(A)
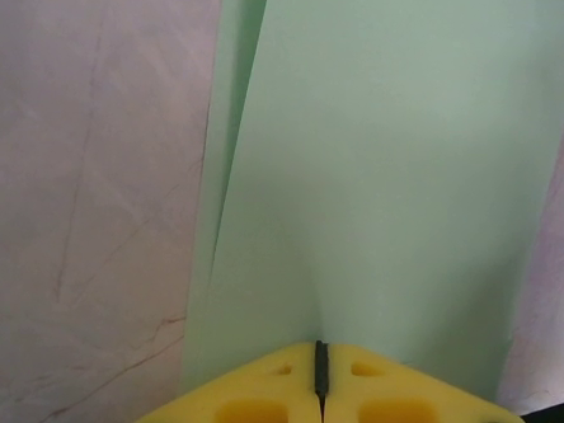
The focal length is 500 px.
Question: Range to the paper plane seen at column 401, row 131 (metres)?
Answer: 0.094 metres or so.

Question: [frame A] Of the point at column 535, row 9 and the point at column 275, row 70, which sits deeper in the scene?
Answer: I'd go with the point at column 535, row 9.

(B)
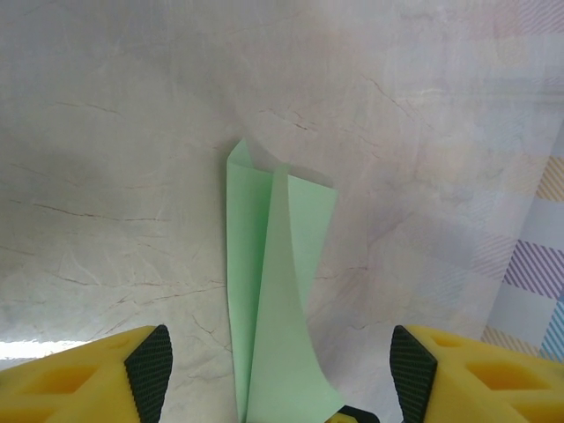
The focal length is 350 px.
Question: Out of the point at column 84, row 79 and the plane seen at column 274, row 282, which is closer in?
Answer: It looks like the point at column 84, row 79 is nearer.

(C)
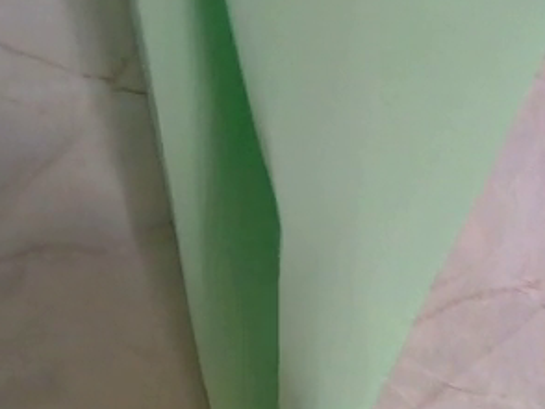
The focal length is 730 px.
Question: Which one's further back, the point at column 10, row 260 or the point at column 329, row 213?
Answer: It would be the point at column 329, row 213.

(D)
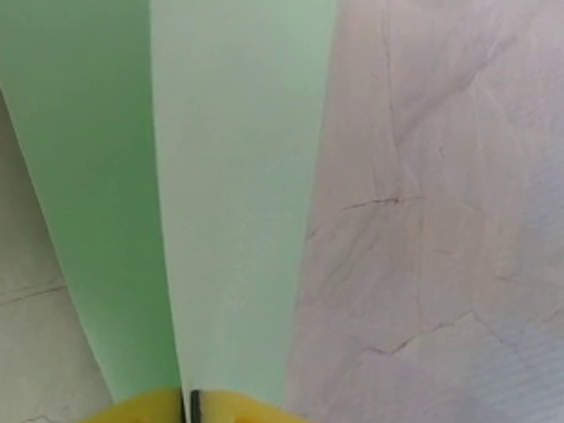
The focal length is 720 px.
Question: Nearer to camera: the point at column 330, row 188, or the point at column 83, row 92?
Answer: The point at column 83, row 92 is nearer.

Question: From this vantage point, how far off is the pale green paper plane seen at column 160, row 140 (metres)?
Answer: Somewhere near 0.123 metres.

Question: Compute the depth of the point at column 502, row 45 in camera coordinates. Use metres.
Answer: Roughly 0.224 metres from the viewpoint.

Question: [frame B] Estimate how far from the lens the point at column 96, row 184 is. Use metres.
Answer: The depth is 0.112 metres.

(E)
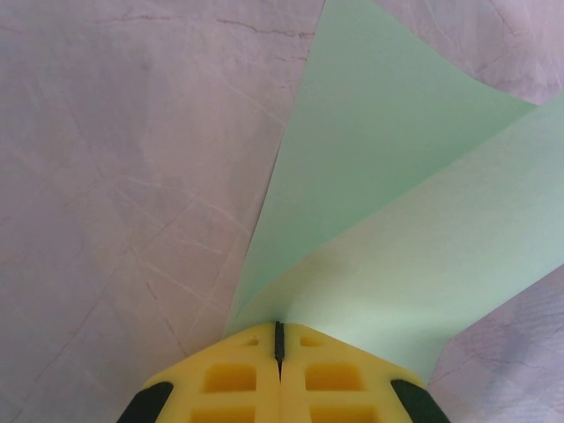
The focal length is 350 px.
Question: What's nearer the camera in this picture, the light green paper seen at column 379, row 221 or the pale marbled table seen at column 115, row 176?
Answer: That would be the pale marbled table.

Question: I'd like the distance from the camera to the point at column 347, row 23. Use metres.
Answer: About 0.079 metres from the camera.

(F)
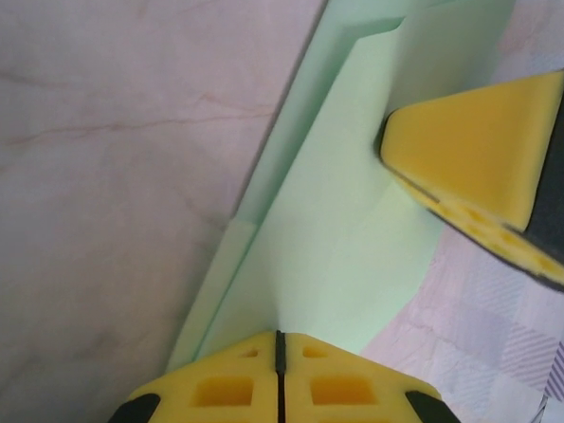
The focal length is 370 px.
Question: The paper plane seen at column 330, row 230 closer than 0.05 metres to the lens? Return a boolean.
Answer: false

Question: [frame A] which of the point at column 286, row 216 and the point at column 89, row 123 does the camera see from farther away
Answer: The point at column 286, row 216.

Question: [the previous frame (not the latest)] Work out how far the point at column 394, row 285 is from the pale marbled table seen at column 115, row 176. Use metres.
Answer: About 0.088 metres, straight-line.

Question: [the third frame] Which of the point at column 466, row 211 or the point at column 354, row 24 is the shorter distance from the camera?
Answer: Going with the point at column 354, row 24.

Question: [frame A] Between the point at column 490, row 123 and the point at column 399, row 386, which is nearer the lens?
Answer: It's the point at column 399, row 386.

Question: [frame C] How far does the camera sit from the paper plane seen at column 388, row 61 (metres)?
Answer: Depth: 0.097 metres.

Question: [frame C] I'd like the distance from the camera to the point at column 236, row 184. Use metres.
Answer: Around 0.086 metres.

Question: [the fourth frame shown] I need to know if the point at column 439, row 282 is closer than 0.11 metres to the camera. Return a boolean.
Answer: false

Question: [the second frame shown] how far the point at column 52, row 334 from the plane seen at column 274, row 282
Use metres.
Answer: ~0.094 metres

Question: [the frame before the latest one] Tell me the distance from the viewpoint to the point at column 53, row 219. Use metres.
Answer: Estimated at 0.060 metres.

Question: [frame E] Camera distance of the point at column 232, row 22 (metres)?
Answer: Close to 0.066 metres.

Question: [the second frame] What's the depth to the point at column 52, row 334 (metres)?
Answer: Somewhere near 0.115 metres.

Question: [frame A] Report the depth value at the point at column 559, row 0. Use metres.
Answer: Close to 0.116 metres.

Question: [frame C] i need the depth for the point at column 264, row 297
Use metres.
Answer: 0.092 metres from the camera.

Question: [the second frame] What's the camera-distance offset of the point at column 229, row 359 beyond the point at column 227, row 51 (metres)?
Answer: The gap is 0.044 metres.

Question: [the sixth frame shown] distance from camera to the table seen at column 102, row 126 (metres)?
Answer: Roughly 0.056 metres from the viewpoint.

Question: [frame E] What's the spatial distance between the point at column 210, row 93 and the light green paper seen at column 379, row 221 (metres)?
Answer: Looks like 0.059 metres.

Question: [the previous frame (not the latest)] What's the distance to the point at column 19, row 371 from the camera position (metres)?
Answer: The depth is 0.064 metres.

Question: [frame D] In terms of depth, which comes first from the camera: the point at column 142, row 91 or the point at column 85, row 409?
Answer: The point at column 142, row 91, I think.

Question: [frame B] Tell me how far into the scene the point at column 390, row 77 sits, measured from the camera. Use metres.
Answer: It's 0.212 metres away.

